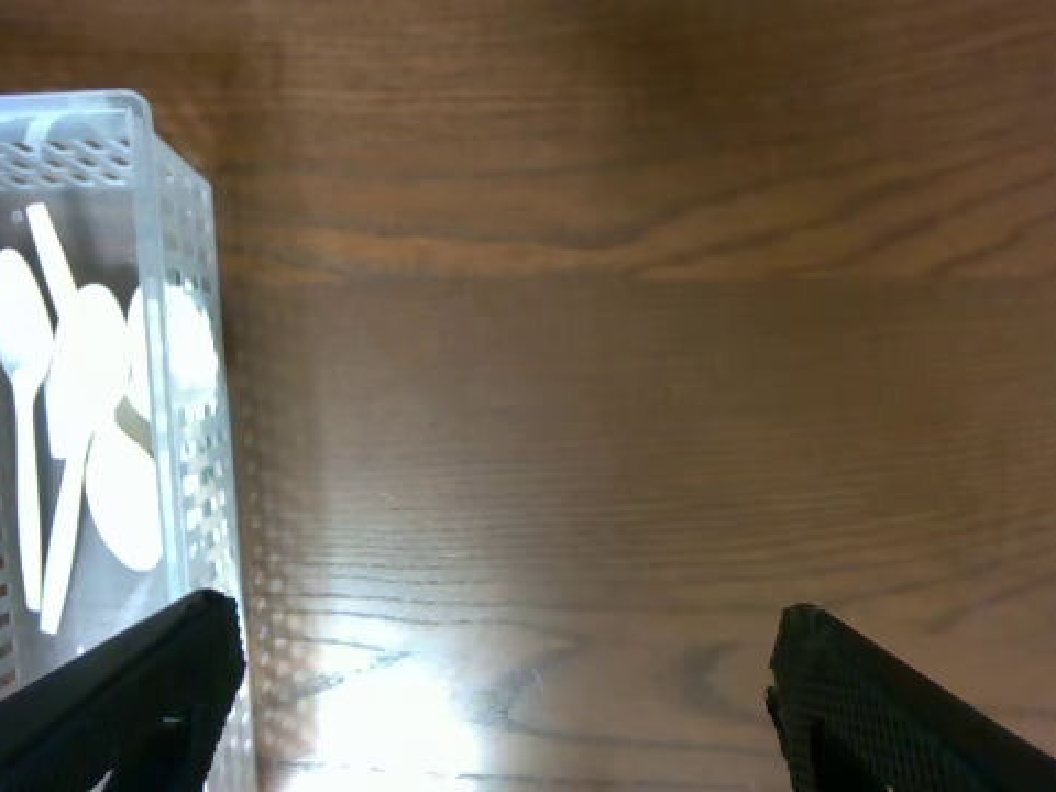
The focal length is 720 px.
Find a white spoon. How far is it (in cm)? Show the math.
Pixel: (84, 388)
Opposite edges: (40, 627), (105, 287)
Span in pixels = √((105 − 40)² + (627 − 287)²) = 346 px
Physical span ≈ 16.4 cm
Distance from the camera = focal length × physical span / span in pixels = 720 × 16.4 / 346 = 34.1 cm
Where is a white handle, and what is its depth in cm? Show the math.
Pixel: (56, 267)
Opposite edges: (34, 203), (70, 312)
Span in pixels = √((70 − 34)² + (312 − 203)²) = 115 px
Physical span ≈ 5.0 cm
Distance from the camera = focal length × physical span / span in pixels = 720 × 5.0 / 115 = 31.3 cm
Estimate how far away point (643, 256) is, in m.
0.342
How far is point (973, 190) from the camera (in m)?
0.345
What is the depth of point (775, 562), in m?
0.354
